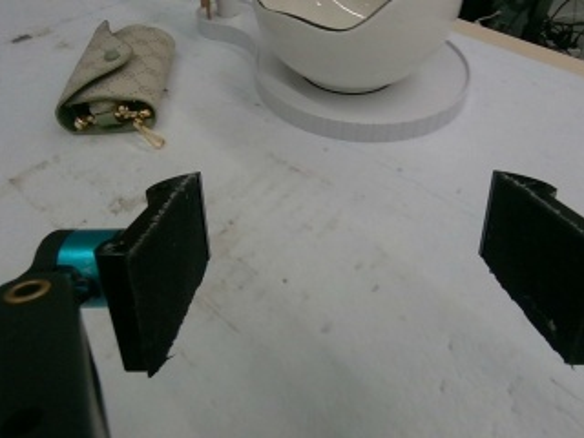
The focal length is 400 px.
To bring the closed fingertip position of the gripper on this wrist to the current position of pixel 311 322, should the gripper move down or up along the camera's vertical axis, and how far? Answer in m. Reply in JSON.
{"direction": "down", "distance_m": 0.040}

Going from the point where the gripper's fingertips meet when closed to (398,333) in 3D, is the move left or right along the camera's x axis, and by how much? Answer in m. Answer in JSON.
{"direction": "right", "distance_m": 0.033}

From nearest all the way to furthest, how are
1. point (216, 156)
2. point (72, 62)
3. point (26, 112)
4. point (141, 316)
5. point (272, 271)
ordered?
point (141, 316)
point (272, 271)
point (216, 156)
point (26, 112)
point (72, 62)

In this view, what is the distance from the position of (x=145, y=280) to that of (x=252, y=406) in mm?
103

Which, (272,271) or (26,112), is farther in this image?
(26,112)

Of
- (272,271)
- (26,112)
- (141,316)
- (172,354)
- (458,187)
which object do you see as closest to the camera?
(141,316)

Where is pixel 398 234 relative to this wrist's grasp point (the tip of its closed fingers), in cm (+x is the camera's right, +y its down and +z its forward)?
(4.3, 0.2, 10.0)

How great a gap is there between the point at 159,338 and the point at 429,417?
0.120m

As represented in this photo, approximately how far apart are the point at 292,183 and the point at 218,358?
0.362 ft

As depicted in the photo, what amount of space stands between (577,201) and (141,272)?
0.248 meters

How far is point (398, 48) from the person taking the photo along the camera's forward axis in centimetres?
22.8

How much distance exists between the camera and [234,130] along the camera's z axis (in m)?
0.273

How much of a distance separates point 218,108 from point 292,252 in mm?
140

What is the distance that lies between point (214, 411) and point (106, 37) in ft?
0.893

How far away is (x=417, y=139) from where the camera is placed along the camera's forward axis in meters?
0.263

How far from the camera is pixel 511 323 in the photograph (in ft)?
0.578

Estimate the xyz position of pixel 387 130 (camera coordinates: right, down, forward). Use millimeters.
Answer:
(63, -58, 256)

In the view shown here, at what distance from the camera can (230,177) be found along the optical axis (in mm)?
243

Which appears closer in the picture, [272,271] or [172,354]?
[172,354]

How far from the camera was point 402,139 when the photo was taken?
10.36 inches

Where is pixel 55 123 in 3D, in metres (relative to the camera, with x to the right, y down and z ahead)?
(-0.164, -0.067, 0.284)

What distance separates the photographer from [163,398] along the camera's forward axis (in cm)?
16.1

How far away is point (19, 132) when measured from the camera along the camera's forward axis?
10.92 inches

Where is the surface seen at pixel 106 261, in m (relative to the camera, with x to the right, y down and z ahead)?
(-0.033, 0.008, 0.072)

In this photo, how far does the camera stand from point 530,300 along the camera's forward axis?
9.1 centimetres

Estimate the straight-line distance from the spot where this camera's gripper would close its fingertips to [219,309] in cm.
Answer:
9.5

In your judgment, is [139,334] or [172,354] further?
[172,354]
